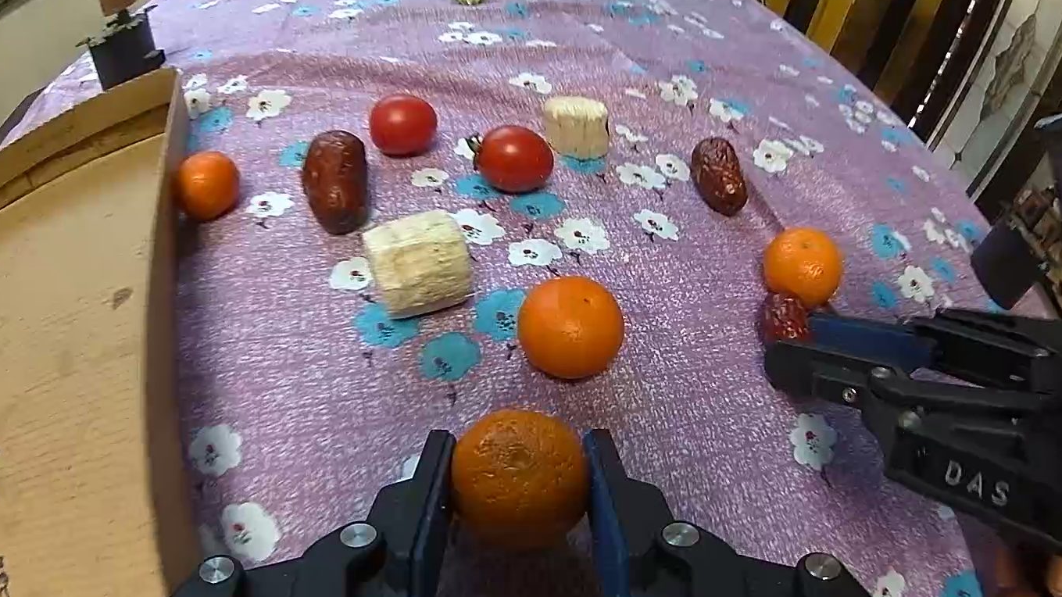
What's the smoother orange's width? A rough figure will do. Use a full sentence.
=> The physical width of the smoother orange comes out to 33mm.
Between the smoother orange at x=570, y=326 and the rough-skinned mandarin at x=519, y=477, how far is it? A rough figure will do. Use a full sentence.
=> The estimated distance from the smoother orange to the rough-skinned mandarin at x=519, y=477 is 56mm.
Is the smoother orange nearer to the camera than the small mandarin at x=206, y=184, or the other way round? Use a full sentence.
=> Of the two, the small mandarin at x=206, y=184 and the smoother orange, the one nearest the camera is the smoother orange.
